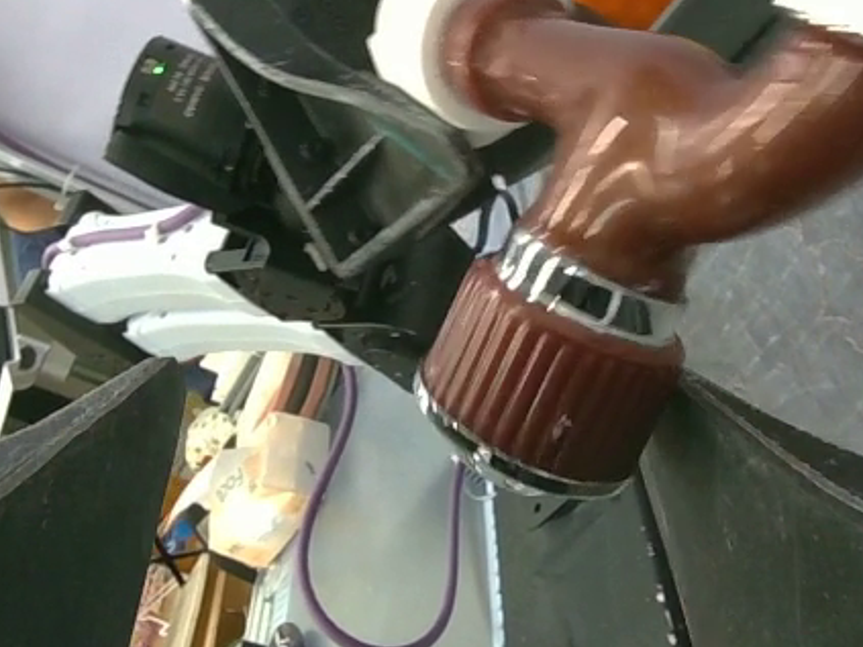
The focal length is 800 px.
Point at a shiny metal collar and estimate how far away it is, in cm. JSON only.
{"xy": [543, 278], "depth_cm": 11.9}
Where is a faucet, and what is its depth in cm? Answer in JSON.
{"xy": [553, 366], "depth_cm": 11.6}
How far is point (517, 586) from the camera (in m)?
0.439
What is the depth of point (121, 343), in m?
0.560
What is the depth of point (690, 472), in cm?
12.0
